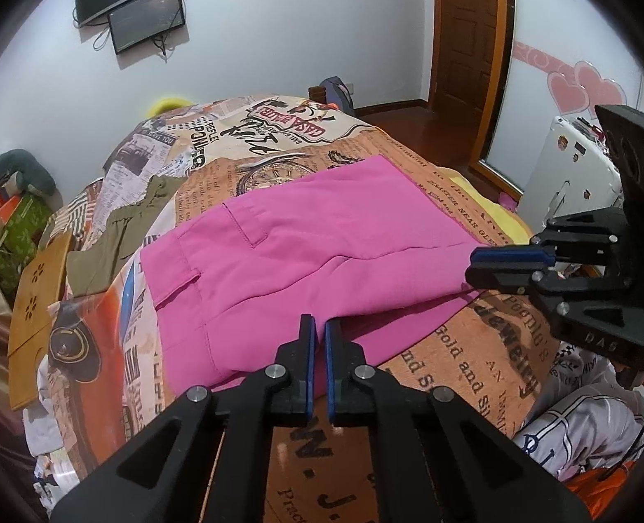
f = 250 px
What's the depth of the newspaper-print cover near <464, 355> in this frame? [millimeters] 128
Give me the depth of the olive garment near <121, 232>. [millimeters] 379
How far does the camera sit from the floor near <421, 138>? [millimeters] 1571
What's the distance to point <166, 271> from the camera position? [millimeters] 183
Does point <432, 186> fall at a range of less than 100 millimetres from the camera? no
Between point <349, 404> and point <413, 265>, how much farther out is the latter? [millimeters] 99
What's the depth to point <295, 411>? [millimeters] 67
